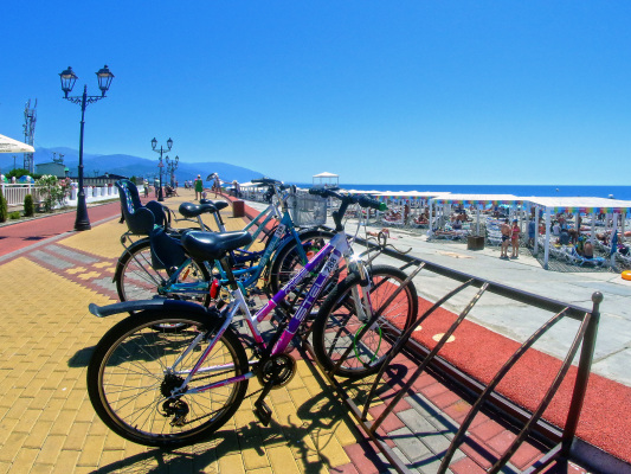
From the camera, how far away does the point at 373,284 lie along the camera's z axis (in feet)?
9.82

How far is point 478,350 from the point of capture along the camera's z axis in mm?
3077

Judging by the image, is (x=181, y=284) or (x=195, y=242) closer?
(x=195, y=242)

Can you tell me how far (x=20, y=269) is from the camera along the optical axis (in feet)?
21.8

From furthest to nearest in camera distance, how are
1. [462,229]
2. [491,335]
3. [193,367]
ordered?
[462,229] → [491,335] → [193,367]

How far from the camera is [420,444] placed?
2.25m

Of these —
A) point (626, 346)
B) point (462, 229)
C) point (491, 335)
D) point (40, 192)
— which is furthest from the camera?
point (462, 229)

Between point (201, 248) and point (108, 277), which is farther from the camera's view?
point (108, 277)

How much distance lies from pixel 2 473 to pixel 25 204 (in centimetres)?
1632

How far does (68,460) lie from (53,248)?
8.25m

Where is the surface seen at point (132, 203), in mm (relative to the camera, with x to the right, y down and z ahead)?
(-1624, -298, 3502)

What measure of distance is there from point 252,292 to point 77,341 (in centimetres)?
166

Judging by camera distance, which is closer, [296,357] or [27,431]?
[27,431]

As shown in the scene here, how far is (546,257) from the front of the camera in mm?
14652

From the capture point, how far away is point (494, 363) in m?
2.83

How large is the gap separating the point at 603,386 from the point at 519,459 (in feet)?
2.42

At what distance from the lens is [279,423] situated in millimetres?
2445

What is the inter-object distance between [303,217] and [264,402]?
1.98m

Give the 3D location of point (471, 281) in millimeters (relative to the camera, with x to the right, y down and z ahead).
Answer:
(887, 254, 2365)

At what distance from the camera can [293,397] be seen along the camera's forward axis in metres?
2.74

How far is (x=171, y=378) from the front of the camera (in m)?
2.16

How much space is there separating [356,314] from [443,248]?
16.3 m

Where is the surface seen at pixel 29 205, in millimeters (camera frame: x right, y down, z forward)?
(-11005, -1202, 14996)
